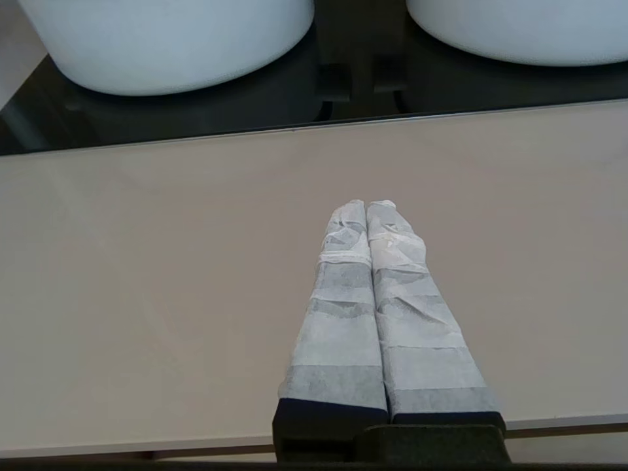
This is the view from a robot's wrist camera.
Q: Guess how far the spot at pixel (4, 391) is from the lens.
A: Approx. 25.0 centimeters.
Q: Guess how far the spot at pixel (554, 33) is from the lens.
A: Approx. 39.5 centimeters.
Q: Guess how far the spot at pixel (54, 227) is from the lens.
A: Approx. 33.7 centimeters.
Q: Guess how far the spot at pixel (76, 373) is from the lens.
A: Approx. 25.2 centimeters.
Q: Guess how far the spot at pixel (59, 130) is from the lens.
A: Approx. 43.0 centimeters.
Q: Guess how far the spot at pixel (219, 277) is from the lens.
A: Approx. 28.6 centimeters.
